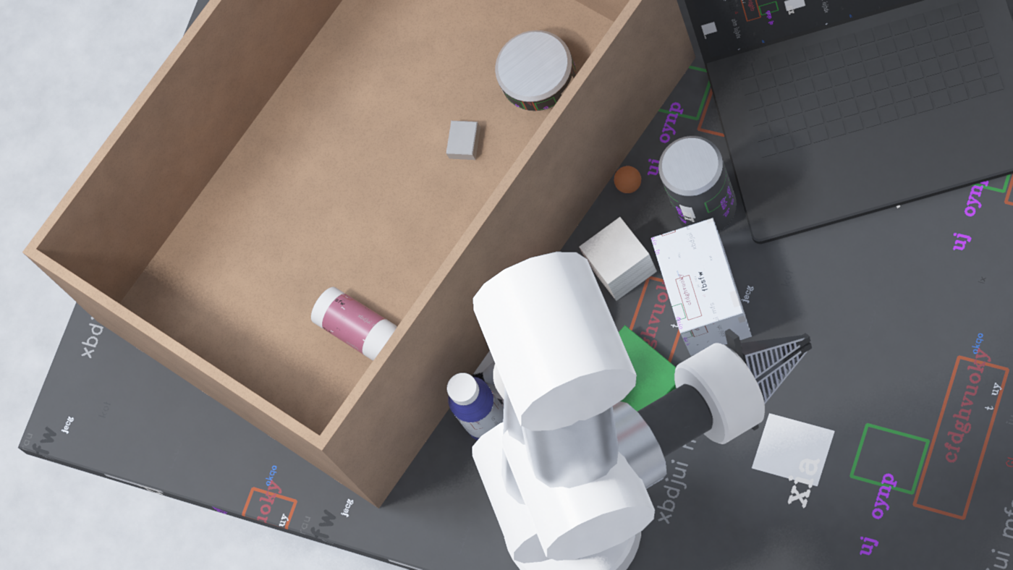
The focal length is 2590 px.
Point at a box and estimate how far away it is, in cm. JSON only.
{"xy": [700, 286], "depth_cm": 264.8}
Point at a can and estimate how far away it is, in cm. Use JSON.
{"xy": [697, 182], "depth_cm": 263.9}
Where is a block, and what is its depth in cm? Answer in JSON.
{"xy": [463, 139], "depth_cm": 282.4}
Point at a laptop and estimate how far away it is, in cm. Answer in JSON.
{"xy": [857, 103], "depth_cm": 275.1}
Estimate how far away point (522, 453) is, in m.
2.319
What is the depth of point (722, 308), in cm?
263.5
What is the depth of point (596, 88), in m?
2.632
